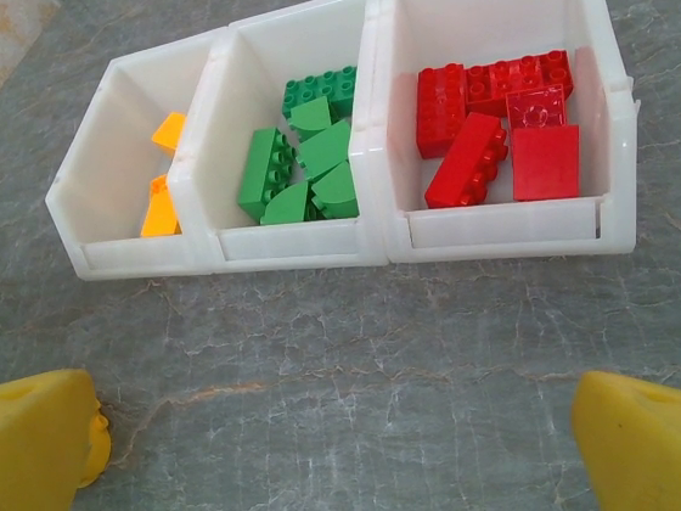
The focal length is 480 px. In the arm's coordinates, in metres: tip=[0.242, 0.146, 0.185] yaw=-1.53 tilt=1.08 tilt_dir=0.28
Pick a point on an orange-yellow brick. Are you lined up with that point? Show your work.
Orange-yellow brick: at (162, 222)
Going straight down, the gripper lands at: (476, 470)
Error right in the picture ≈ -0.192 m
Error up in the picture ≈ 0.162 m
Picture right, in the arm's axes = (cos(yaw), sin(yaw)) = (cos(-1.53), sin(-1.53)) = (0.041, -0.999)
Picture up, in the arm's axes = (-sin(yaw), cos(yaw)) = (0.999, 0.041)
Move = error right × picture right + error up × picture up = -0.192 × (0.041, -0.999) + 0.162 × (0.999, 0.041) = (0.154, 0.198) m
Goal = tip + move = (0.242, 0.146) + (0.154, 0.198) = (0.396, 0.344) m
Distance to move = √(0.154² + 0.198²) = 0.251 m
Lined up (within 0.02 m)? 0.251 ≥ 0.02, so no
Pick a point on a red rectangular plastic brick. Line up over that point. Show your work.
Red rectangular plastic brick: at (459, 185)
Going straight down, the gripper lands at: (476, 470)
Error right in the picture ≈ 0.018 m, after correcting for the viewing angle (in raw pixels, the point is left of the landing spot)
Error up in the picture ≈ 0.135 m
Picture right, in the arm's axes = (cos(yaw), sin(yaw)) = (cos(-1.53), sin(-1.53)) = (0.041, -0.999)
Picture up, in the arm's axes = (-sin(yaw), cos(yaw)) = (0.999, 0.041)
Move = error right × picture right + error up × picture up = 0.018 × (0.041, -0.999) + 0.135 × (0.999, 0.041) = (0.136, -0.012) m
Goal = tip + move = (0.242, 0.146) + (0.136, -0.012) = (0.378, 0.134) m
Distance to move = √(0.136² + (-0.012)²) = 0.137 m
Lined up before moving (within 0.02 m)? 0.137 ≥ 0.02, so no
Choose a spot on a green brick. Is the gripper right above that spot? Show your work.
Green brick: at (270, 157)
Going straight down, the gripper lands at: (476, 470)
Error right in the picture ≈ -0.104 m
Error up in the picture ≈ 0.193 m
Picture right, in the arm's axes = (cos(yaw), sin(yaw)) = (cos(-1.53), sin(-1.53)) = (0.041, -0.999)
Picture up, in the arm's axes = (-sin(yaw), cos(yaw)) = (0.999, 0.041)
Move = error right × picture right + error up × picture up = -0.104 × (0.041, -0.999) + 0.193 × (0.999, 0.041) = (0.189, 0.112) m
Goal = tip + move = (0.242, 0.146) + (0.189, 0.112) = (0.431, 0.258) m
Distance to move = √(0.189² + 0.112²) = 0.220 m
Lined up (within 0.02 m)? 0.220 ≥ 0.02, so no
